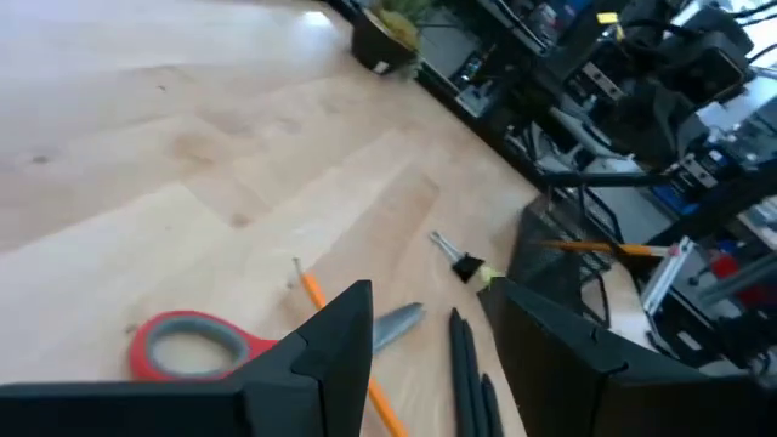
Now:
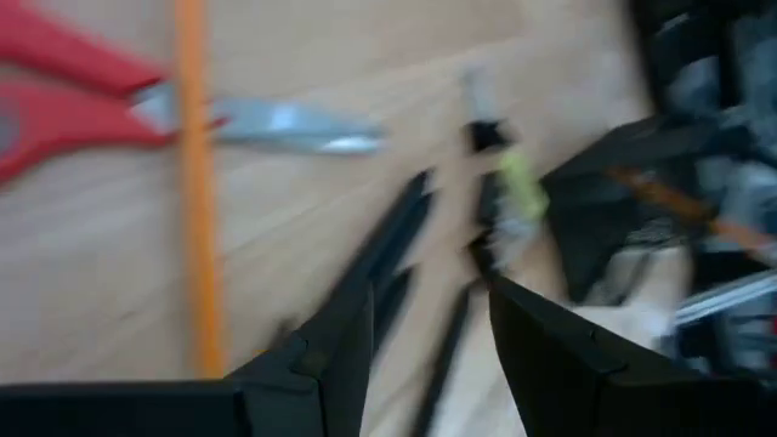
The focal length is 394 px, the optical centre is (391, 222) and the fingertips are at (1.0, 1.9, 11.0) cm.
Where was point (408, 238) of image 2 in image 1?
[472, 356]
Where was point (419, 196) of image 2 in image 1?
[460, 326]
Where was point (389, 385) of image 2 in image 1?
out of view
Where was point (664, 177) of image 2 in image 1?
[577, 236]
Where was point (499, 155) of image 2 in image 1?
[478, 274]
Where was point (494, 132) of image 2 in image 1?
[467, 262]
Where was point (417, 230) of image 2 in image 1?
[472, 347]
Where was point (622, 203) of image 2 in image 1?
[562, 258]
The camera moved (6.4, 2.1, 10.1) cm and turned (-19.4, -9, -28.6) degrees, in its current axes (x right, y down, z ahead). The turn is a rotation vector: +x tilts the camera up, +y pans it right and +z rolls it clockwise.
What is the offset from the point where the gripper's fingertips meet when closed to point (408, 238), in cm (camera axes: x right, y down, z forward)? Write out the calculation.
Match in image 1: (472, 356)
Lens distortion: small
Without the rotation = (472, 356) rotated by (19.4, 9, 28.6) degrees = (488, 261)
Disparity in x = 488 - 408 = 80 px
Pixels from centre = 488 - 391 = 97 px
Depth = (focal length * move right - pixels from centre * move ahead) / disparity = (394 * 6.4 - 97 * 10.1) / 80 = (2521.6 - 979.7) / 80 = 1541.9 / 80 = 19.3 cm
Right of the camera = (x - centre x) * depth / focal length = (408 - 391) * 19.3 / 394 = 0.8 cm
Down from the camera = (y - centre y) * depth / focal length = (238 - 222) * 19.3 / 394 = 0.8 cm
Offset = (right, down, depth) - fingertips = (0.8, 0.8, 19.3) - (1.0, 1.9, 11.0) = (-0.2, -1.1, 8.3) cm
Is that point where the fingertips would close? no
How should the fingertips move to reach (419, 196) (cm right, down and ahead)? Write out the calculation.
Match in image 1: (460, 326)
Lens distortion: small
Without the rotation = (460, 326) rotated by (19.4, 9, 28.6) degrees = (494, 232)
Disparity in x = 494 - 419 = 75 px
Pixels from centre = 494 - 391 = 103 px
Depth = (focal length * move right - pixels from centre * move ahead) / disparity = (394 * 6.4 - 103 * 10.1) / 75 = (2521.6 - 1040.3) / 75 = 1481.3 / 75 = 19.8 cm
Right of the camera = (x - centre x) * depth / focal length = (419 - 391) * 19.8 / 394 = 1.4 cm
Down from the camera = (y - centre y) * depth / focal length = (196 - 222) * 19.8 / 394 = -1.3 cm
Offset = (right, down, depth) - fingertips = (1.4, -1.3, 19.8) - (1.0, 1.9, 11.0) = (0.4, -3.2, 8.8) cm
Is that point where the fingertips would close? no
